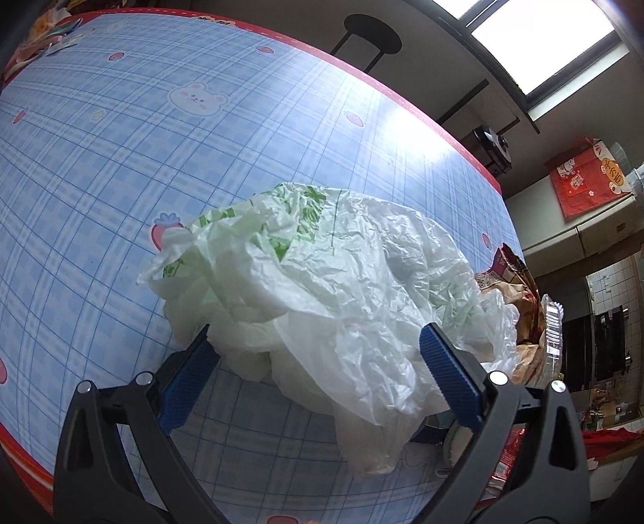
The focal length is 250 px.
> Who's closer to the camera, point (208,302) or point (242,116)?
point (208,302)
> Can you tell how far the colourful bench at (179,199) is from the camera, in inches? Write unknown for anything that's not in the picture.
unknown
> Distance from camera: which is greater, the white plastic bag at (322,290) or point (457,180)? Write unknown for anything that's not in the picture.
point (457,180)
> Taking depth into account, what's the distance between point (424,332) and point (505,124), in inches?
63.2
